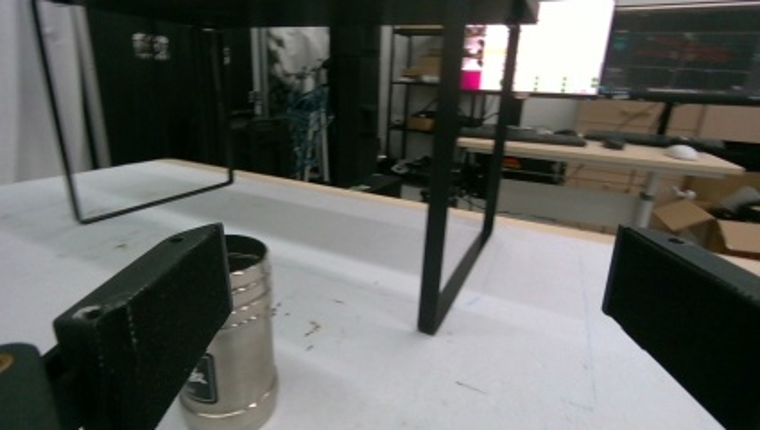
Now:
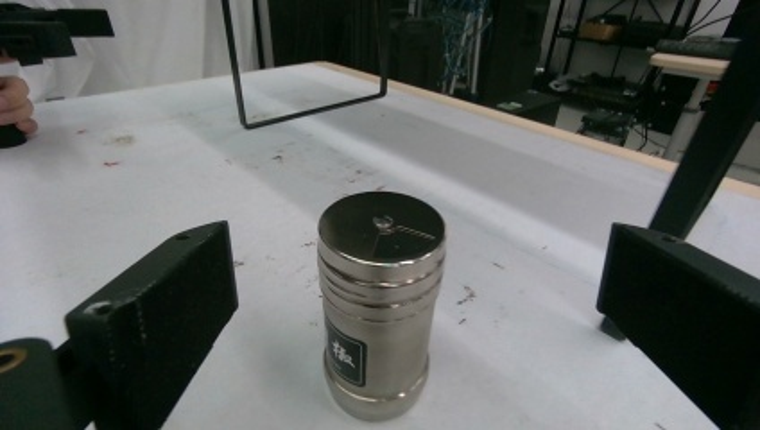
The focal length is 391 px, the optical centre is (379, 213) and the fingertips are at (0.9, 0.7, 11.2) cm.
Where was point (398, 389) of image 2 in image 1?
[249, 400]
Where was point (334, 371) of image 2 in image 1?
[188, 400]
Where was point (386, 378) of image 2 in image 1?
[236, 389]
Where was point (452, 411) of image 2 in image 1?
[303, 415]
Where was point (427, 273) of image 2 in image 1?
[255, 282]
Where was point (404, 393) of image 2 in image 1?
[255, 403]
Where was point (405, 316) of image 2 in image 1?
[243, 321]
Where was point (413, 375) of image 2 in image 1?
[261, 384]
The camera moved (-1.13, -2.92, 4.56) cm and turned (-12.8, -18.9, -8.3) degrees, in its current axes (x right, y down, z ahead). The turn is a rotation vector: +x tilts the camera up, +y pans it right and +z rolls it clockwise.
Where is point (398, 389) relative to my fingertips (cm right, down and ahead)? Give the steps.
In image 1: (249, 400)
Lens distortion: small
With the camera's turn undone = (249, 400) rotated by (12.8, 18.9, 8.3) degrees = (370, 285)
Disparity in y = 285 - 389 = -104 px
Pixels from centre = 285 - 213 = 72 px
Depth = (focal length * move down - pixels from centre * move ahead) / disparity = (391 * (-2.92) - 72 * 4.56) / (-104) = (-1141.72 - 328.32) / (-104) = -1470.04 / (-104) = 14.1 cm
Right of the camera = (x - centre x) * depth / focal length = (398 - 379) * 14.1 / 391 = 0.7 cm
Down from the camera = (y - centre y) * depth / focal length = (389 - 213) * 14.1 / 391 = 6.3 cm
Offset = (right, down, depth) - fingertips = (0.7, 6.3, 14.1) - (0.9, 0.7, 11.2) = (-0.2, 5.6, 2.9) cm
Between the fingers? no
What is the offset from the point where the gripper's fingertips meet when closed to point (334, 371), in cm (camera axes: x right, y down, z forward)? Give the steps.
In image 1: (188, 400)
Lens distortion: small
With the camera's turn undone = (188, 400) rotated by (12.8, 18.9, 8.3) degrees = (323, 273)
Disparity in y = 273 - 371 = -98 px
Pixels from centre = 273 - 213 = 60 px
Depth = (focal length * move down - pixels from centre * move ahead) / disparity = (391 * (-2.92) - 60 * 4.56) / (-98) = (-1141.72 - 273.6) / (-98) = -1415.32 / (-98) = 14.4 cm
Right of the camera = (x - centre x) * depth / focal length = (334 - 379) * 14.4 / 391 = -1.7 cm
Down from the camera = (y - centre y) * depth / focal length = (371 - 213) * 14.4 / 391 = 5.8 cm
Offset = (right, down, depth) - fingertips = (-1.7, 5.8, 14.4) - (0.9, 0.7, 11.2) = (-2.6, 5.1, 3.2) cm
Between the fingers? no
